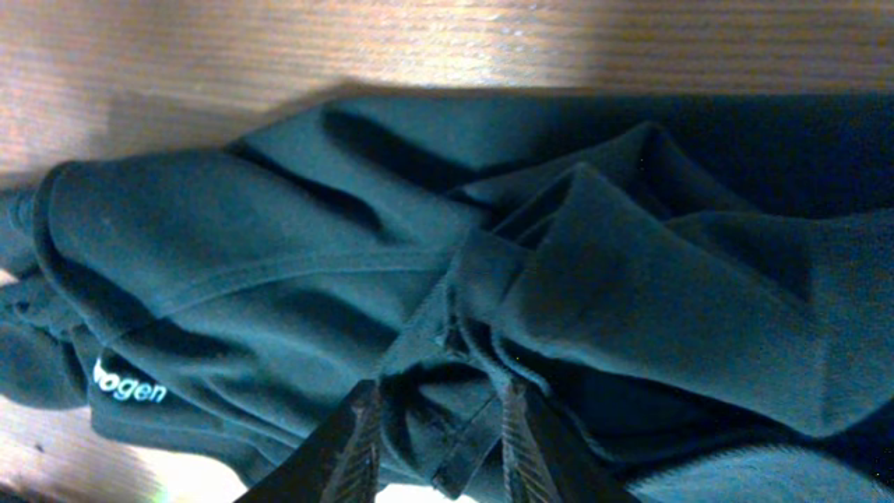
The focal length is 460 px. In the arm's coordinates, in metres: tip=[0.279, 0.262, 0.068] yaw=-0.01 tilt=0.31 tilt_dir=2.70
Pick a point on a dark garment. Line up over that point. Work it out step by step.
Dark garment: pixel (436, 246)
Where the gripper would land: (471, 354)
Gap right in the picture ≈ -0.020 m
Gap up in the picture ≈ 0.019 m
Picture right, in the arm's axes = (cos(yaw), sin(yaw)) = (cos(-0.01), sin(-0.01)) = (1.000, -0.010)
Picture up, in the arm's axes = (-sin(yaw), cos(yaw)) = (0.010, 1.000)
Move = gap right * picture right + gap up * picture up = -0.020 * (1.000, -0.010) + 0.019 * (0.010, 1.000) = (-0.020, 0.019) m
Goal = tip + move = (0.279, 0.262) + (-0.020, 0.019) = (0.259, 0.281) m
Distance to move = sqrt((-0.020)^2 + 0.019^2) = 0.028 m
Already lined up (within 0.02 m)? 0.028 >= 0.02, so no
